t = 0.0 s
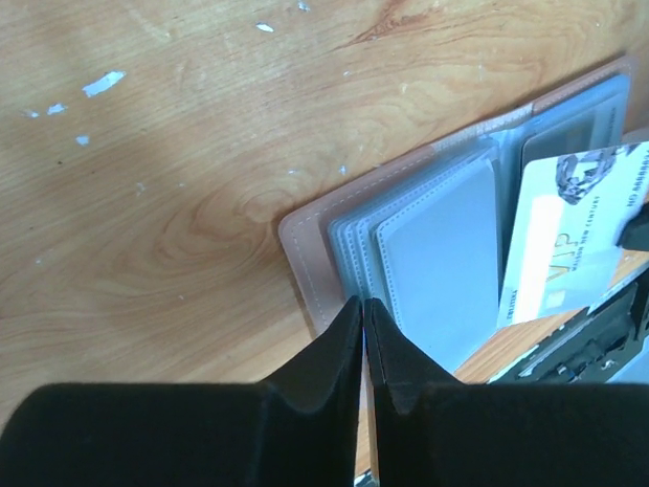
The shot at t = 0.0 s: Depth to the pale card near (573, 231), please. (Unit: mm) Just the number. 171
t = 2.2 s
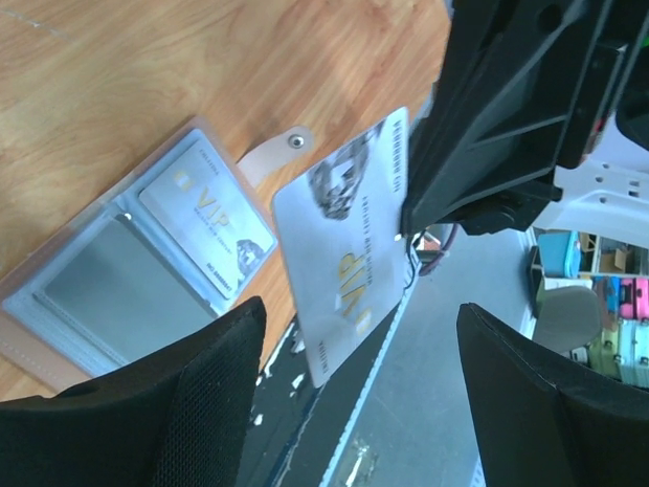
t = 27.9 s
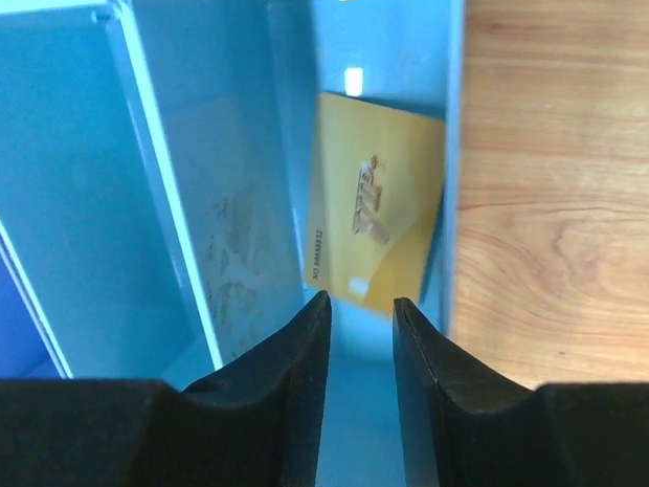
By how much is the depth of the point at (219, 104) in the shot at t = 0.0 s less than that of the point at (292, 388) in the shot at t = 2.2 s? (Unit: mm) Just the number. 240
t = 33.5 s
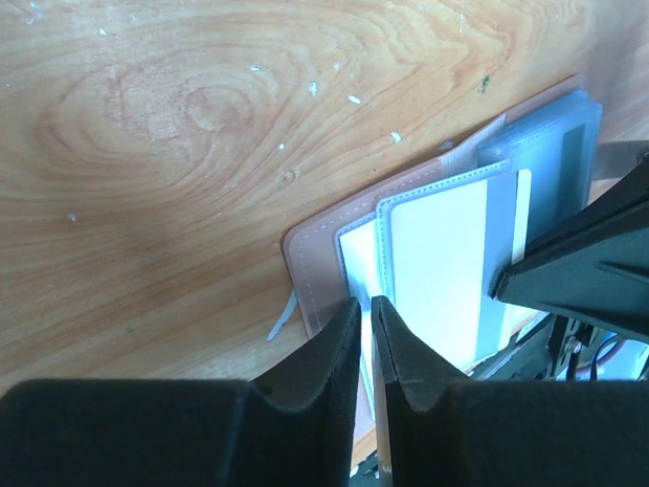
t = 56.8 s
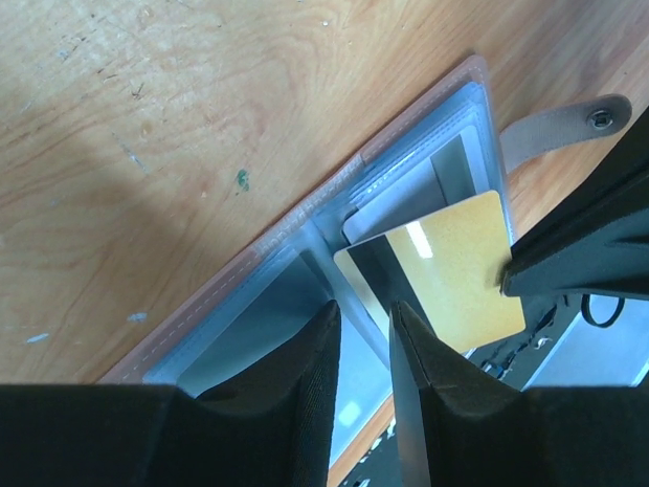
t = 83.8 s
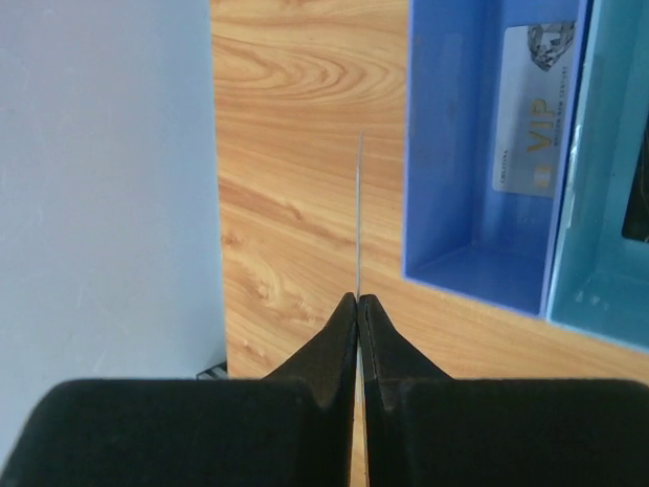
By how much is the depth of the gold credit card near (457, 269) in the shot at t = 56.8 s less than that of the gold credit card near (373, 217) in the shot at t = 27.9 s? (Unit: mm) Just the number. 26
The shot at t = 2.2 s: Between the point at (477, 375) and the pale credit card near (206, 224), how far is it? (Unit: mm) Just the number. 201
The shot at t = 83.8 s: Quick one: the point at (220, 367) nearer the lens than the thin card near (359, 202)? No.
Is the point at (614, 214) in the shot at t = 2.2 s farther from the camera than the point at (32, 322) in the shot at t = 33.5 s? Yes.
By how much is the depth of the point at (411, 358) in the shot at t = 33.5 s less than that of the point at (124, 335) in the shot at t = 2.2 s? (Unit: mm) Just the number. 143
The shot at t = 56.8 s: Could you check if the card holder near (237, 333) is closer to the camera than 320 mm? Yes.
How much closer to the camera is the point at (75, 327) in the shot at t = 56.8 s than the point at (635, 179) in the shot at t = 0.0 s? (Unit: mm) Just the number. 46
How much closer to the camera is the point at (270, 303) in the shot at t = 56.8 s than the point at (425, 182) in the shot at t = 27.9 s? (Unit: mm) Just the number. 26
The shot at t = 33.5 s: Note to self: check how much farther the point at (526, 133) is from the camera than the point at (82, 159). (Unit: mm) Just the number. 77
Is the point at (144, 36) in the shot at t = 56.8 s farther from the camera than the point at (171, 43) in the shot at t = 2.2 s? No.
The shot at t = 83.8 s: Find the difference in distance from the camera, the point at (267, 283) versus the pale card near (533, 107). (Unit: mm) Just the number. 213
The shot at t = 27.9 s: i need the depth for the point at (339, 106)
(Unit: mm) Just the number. 167
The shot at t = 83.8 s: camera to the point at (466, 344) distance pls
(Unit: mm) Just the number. 300
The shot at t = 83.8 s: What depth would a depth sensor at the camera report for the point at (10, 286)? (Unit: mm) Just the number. 401
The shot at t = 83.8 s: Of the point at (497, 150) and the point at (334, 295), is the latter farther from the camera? Yes.
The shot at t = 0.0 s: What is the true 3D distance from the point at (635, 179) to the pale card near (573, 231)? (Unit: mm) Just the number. 29
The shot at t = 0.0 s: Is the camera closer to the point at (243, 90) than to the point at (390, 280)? Yes.
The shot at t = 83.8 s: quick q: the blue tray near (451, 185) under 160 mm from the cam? No.
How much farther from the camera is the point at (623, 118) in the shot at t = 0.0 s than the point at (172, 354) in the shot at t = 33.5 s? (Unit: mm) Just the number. 59
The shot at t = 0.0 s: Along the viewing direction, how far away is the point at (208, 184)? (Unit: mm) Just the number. 122
